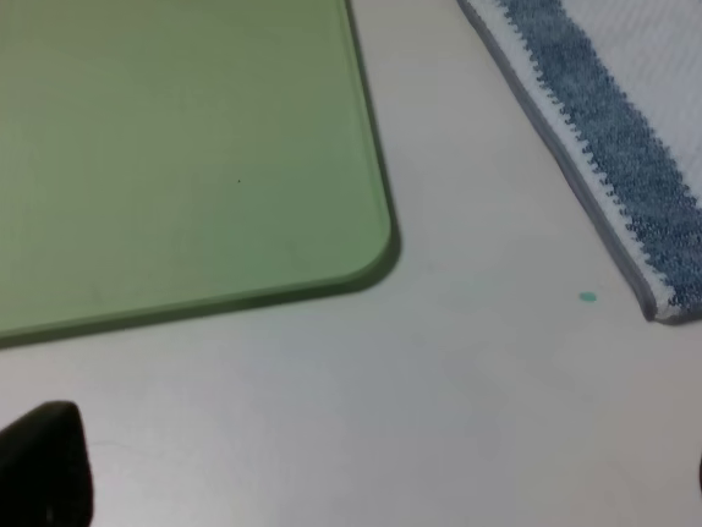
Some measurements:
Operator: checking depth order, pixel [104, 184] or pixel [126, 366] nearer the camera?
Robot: Pixel [126, 366].
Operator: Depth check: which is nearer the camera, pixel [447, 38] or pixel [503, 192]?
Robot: Pixel [503, 192].
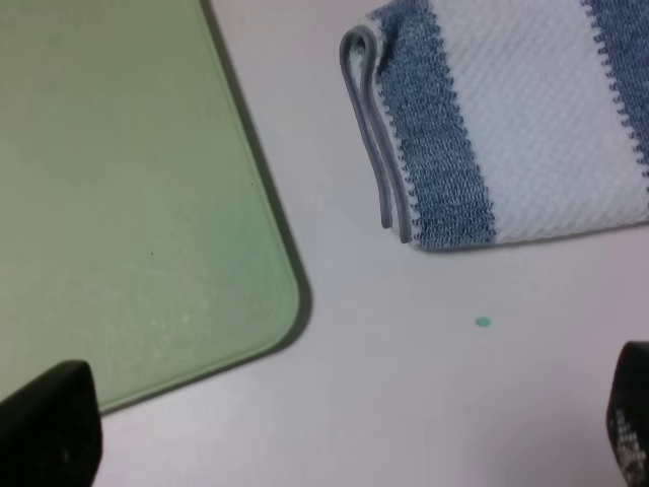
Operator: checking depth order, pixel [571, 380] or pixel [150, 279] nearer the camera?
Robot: Pixel [571, 380].
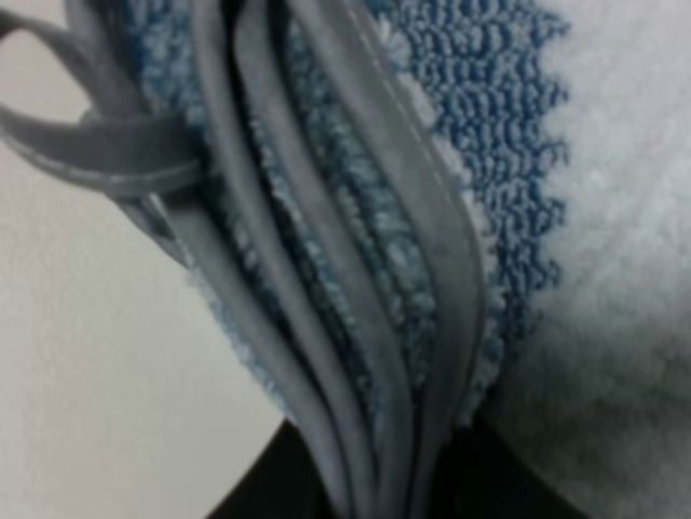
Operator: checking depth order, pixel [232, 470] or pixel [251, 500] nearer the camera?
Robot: Pixel [251, 500].
